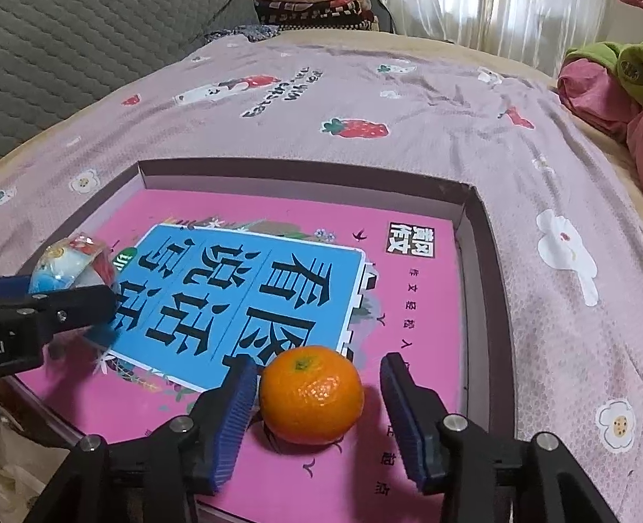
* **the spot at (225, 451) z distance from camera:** 0.07 metres.
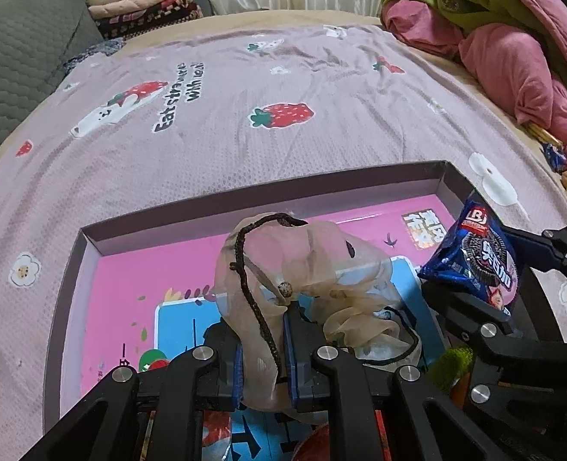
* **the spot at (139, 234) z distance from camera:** 0.18 metres.
